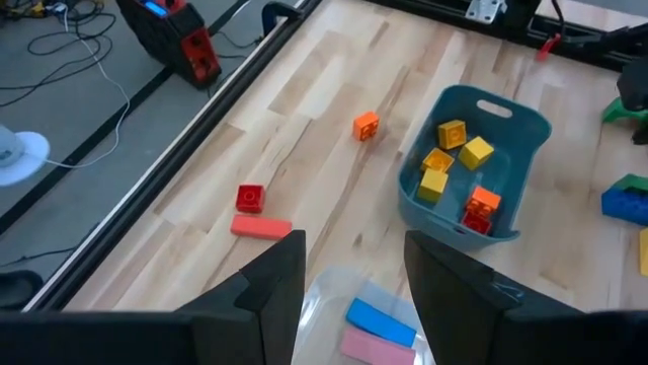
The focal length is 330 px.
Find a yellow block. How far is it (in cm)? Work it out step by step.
Location: (435, 177)
Endpoints: (426, 200), (437, 171)
Span in pixels = sqrt((437 - 426)**2 + (200 - 171)**2) = 31 px
Actual span ~ 4.1 cm
Depth = focal length * actual span / span in pixels = 330 * 4.1 / 31 = 43.6 cm
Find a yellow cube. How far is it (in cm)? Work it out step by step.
Location: (476, 152)
Endpoints: (463, 164), (485, 142)
Span in pixels = sqrt((485 - 463)**2 + (164 - 142)**2) = 31 px
Actual span ~ 4.2 cm
Depth = focal length * actual span / span in pixels = 330 * 4.2 / 31 = 44.7 cm
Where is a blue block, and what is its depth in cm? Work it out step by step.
Location: (366, 317)
Endpoints: (349, 307), (412, 343)
Span in pixels = sqrt((412 - 349)**2 + (343 - 307)**2) = 73 px
Actual span ~ 7.6 cm
Depth = focal length * actual span / span in pixels = 330 * 7.6 / 73 = 34.4 cm
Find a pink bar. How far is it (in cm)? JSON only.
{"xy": [362, 346], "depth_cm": 35.5}
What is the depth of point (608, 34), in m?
0.546
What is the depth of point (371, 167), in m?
0.477
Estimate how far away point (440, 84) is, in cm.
55.6
